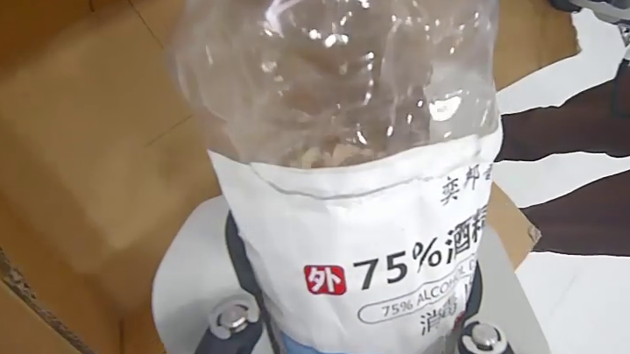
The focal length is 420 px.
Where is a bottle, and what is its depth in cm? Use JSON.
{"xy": [348, 118], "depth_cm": 6.5}
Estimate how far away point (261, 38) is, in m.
0.063
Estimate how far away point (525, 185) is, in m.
1.488
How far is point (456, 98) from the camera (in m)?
0.069
